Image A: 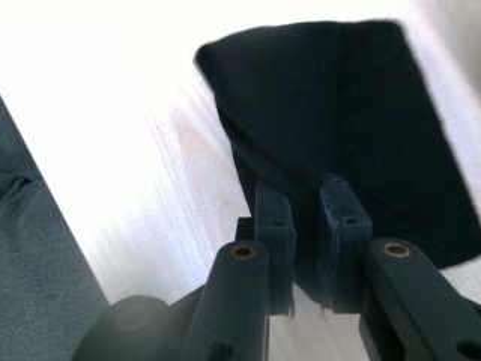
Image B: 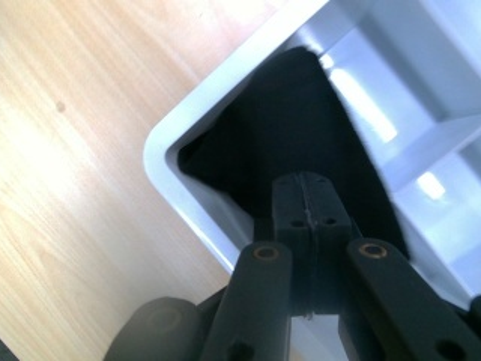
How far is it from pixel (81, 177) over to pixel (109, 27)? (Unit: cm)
roughly 9.4 cm

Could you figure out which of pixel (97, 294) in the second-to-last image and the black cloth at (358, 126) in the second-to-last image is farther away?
pixel (97, 294) in the second-to-last image

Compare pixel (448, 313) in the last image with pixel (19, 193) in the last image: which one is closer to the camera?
pixel (448, 313) in the last image

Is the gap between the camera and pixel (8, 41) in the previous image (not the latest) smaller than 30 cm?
yes

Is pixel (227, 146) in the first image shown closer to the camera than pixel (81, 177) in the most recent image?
yes

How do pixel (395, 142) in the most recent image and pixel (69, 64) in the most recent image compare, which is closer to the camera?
pixel (395, 142) in the most recent image

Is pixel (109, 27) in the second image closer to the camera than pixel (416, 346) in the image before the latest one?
no

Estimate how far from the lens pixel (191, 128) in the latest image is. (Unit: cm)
roughly 12.2 cm

